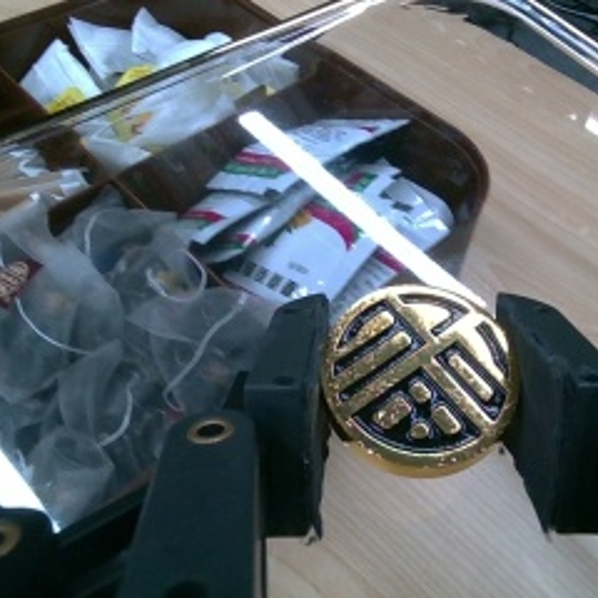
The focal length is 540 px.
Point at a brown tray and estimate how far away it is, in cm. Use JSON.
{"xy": [427, 148], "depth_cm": 26.9}
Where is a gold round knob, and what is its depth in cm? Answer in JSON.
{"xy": [419, 367], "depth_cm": 8.9}
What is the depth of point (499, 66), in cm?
39.6
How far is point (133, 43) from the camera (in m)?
0.31
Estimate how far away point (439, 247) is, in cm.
21.9
